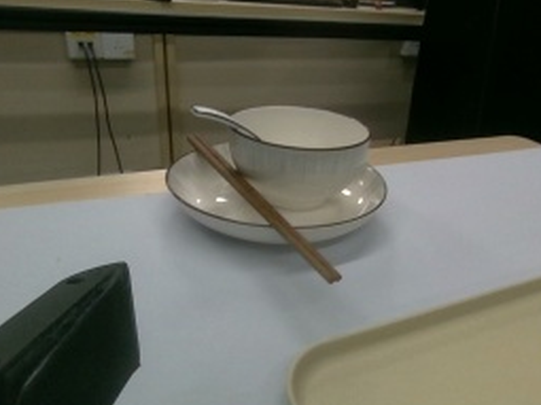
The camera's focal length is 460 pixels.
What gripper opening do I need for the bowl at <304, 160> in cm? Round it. around 10 centimeters
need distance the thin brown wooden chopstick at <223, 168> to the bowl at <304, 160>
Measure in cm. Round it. around 7 centimeters
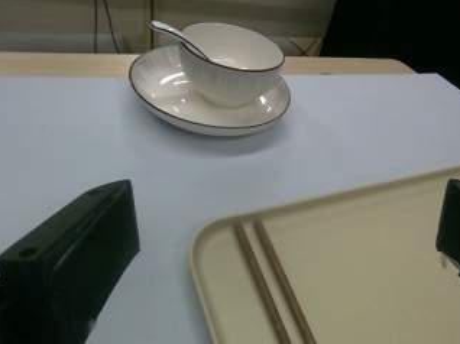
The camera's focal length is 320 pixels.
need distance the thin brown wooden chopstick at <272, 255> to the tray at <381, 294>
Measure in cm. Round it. around 9 centimeters
